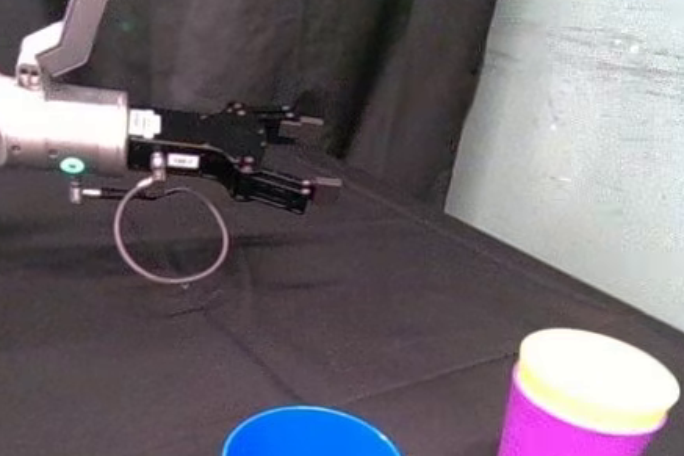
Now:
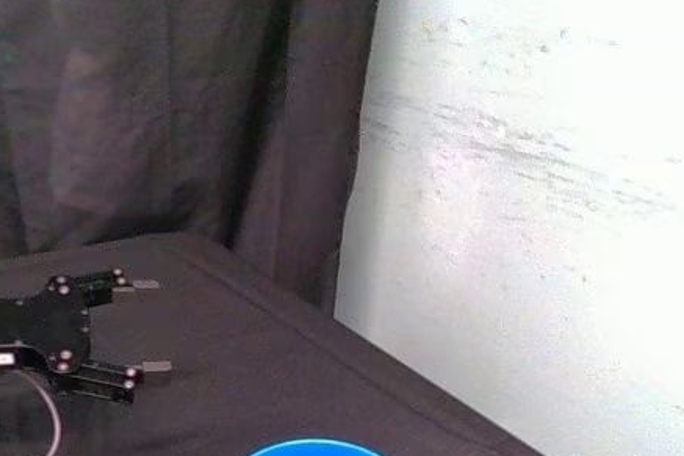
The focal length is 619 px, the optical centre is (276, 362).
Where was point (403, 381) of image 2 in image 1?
[529, 265]
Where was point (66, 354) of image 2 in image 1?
[249, 159]
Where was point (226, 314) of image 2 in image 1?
[349, 204]
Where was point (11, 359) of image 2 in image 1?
[196, 163]
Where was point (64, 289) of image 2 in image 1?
[241, 112]
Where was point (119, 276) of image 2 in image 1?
[288, 111]
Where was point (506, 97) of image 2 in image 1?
[644, 12]
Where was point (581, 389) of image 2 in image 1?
out of view
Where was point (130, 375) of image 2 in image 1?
[305, 185]
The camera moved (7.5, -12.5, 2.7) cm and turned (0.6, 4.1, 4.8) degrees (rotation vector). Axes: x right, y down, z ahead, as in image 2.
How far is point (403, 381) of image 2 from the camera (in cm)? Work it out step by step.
In image 1: (529, 265)
Lens distortion: small
Corrected for the turn = (529, 265) rotated by (-0.6, -4.1, -4.8) degrees = (470, 256)
Parallax in y = 256 - 381 = -125 px
Pixels from centre = 256 - 362 = -106 px
Depth = (focal length × move down - pixels from centre × move ahead) / parallax = (619 × (-12.5) - (-106) × 2.7) / (-125) = (-7737.5 - (-286.2)) / (-125) = -7451.3 / (-125) = 59.6 cm
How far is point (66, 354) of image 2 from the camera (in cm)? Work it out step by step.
In image 1: (249, 159)
Lens distortion: small
Corrected for the turn = (249, 159) rotated by (-0.6, -4.1, -4.8) degrees = (188, 170)
Parallax in y = 170 - 354 = -184 px
Pixels from centre = 170 - 362 = -192 px
Depth = (focal length × move down - pixels from centre × move ahead) / parallax = (619 × (-12.5) - (-192) × 2.7) / (-184) = (-7737.5 - (-518.4)) / (-184) = -7219.1 / (-184) = 39.2 cm
